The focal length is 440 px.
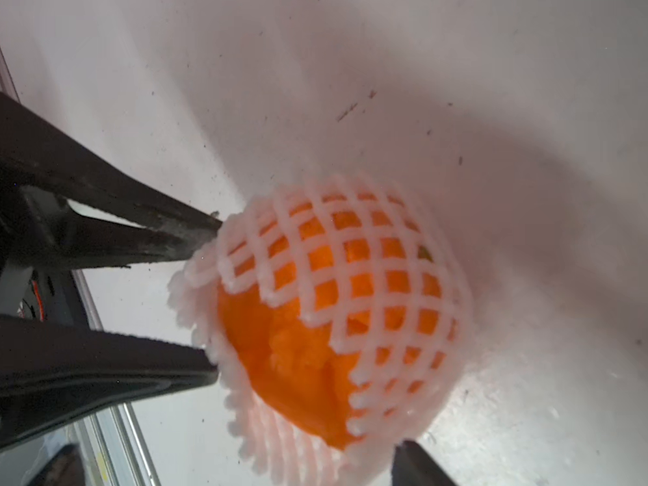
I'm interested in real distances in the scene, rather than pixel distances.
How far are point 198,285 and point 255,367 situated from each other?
0.025 m

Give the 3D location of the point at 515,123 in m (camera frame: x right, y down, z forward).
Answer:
(0.056, -0.034, 0.143)

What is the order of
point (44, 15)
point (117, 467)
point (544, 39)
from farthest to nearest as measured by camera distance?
point (44, 15)
point (117, 467)
point (544, 39)

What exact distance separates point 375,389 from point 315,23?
13.4 cm

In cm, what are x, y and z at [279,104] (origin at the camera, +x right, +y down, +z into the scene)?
(-2.1, -5.7, 18.9)

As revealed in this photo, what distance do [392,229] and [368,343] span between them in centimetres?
3.0

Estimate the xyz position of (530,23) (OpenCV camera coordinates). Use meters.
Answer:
(0.059, -0.061, 0.139)

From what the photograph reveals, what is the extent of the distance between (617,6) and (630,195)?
4.7cm

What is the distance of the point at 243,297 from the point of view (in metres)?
0.113

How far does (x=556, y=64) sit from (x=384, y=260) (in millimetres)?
75

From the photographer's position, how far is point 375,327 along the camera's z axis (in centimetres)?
11.1

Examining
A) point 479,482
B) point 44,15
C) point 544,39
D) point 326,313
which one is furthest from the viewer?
point 44,15

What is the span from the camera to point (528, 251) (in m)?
0.145

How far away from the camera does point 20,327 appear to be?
87mm

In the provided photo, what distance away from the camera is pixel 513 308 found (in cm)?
14.8

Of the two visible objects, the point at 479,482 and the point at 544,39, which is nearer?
the point at 544,39

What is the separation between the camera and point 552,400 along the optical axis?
145 mm

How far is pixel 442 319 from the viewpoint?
123 millimetres

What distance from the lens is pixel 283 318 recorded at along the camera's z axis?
11.2 centimetres

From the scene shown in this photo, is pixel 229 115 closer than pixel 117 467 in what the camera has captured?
Yes

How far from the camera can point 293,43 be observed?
18.3 cm

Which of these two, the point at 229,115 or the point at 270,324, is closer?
the point at 270,324

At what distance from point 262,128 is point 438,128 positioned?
7.8 cm
